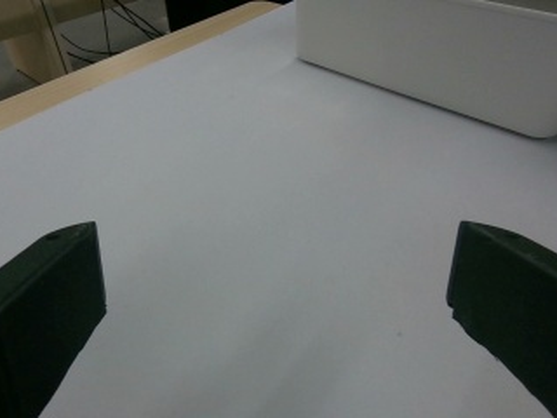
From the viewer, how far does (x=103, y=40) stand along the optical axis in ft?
6.354

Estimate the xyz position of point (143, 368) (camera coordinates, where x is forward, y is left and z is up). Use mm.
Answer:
(180, 66, -78)

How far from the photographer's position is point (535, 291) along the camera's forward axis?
79 mm

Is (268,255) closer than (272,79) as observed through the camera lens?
Yes

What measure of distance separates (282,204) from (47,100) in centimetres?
30.5

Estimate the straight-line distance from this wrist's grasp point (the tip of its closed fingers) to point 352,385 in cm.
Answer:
11.0

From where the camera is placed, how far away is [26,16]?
136.0 cm

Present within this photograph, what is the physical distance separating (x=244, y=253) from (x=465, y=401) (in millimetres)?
135

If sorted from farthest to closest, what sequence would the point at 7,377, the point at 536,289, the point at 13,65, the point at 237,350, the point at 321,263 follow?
1. the point at 13,65
2. the point at 321,263
3. the point at 237,350
4. the point at 536,289
5. the point at 7,377

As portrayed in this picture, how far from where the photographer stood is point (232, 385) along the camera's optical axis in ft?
0.584

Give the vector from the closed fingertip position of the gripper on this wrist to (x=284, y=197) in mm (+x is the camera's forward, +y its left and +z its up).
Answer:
(160, -4, 16)

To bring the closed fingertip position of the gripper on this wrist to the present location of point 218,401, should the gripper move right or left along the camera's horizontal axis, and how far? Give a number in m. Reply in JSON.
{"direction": "left", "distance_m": 0.027}

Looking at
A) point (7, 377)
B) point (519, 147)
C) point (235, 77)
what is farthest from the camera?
point (235, 77)

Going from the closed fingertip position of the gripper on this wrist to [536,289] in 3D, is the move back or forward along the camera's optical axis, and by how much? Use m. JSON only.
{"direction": "back", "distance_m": 0.035}

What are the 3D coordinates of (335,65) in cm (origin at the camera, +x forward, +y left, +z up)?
(40.1, -5.8, 15.0)

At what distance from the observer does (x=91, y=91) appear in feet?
1.219

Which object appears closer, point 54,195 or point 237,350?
point 237,350

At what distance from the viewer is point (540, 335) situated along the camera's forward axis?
7.8cm

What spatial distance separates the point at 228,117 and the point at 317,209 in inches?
5.45

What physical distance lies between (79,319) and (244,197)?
0.199 m

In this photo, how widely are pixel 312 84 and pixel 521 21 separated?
7.06 inches

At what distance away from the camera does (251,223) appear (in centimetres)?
25.4

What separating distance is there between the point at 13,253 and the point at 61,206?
4.6cm

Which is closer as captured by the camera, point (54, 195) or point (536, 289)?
point (536, 289)

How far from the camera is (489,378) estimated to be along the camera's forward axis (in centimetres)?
19.1

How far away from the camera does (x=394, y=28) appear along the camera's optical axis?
0.342 meters

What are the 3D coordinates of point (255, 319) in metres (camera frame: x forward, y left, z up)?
(0.204, 0.013, -0.060)
